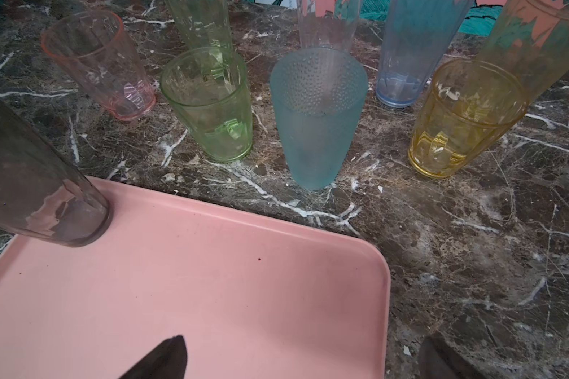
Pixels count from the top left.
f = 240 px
If this photo were printed as a transparency, would the tall amber tumbler at pixel x=550, y=26 appear on the left or right when viewed face-down?

left

Which direction should the frosted teal tumbler at pixel x=316, y=143 be nudged, left or right, to bring it sideways toward the tall amber tumbler at pixel x=550, y=26 in the picture?

right

A scanner reads this picture one horizontal line at a time, beginning with the top line. Which of the frosted teal tumbler at pixel x=316, y=143 or the tall amber tumbler at pixel x=550, y=26 does it reach first?

the tall amber tumbler

